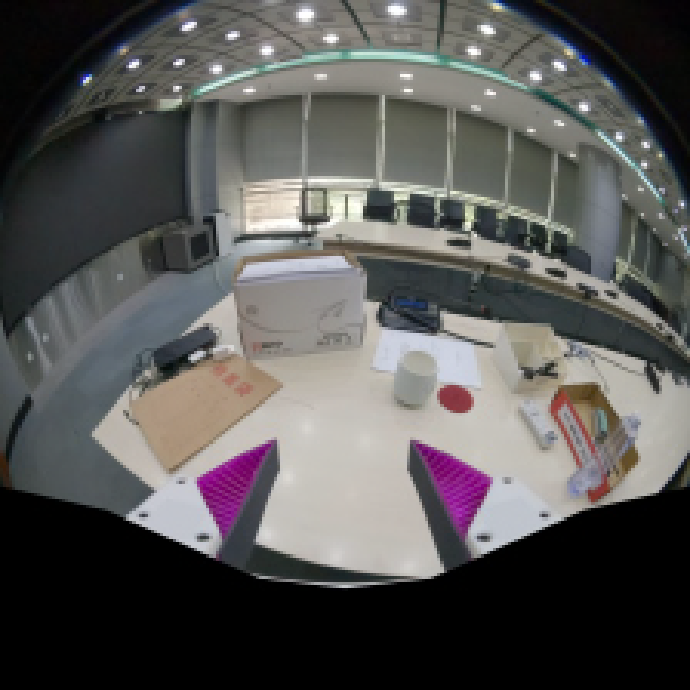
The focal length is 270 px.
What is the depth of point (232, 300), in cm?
97.1
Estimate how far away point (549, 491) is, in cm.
36.1
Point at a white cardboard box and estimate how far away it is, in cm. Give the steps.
Position in the image: (306, 306)
Edge pixels: (239, 308), (362, 299)
Span in the image = sqrt((362 - 239)^2 + (308 - 299)^2) = 123 px
Physical span: about 29.5 cm
Depth = focal length * physical span / span in the image = 270 * 29.5 / 123 = 64.8 cm
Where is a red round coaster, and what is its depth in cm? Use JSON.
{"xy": [454, 398], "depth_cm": 59.6}
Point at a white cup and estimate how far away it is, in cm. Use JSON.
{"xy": [420, 386], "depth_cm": 53.2}
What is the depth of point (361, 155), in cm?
408.8
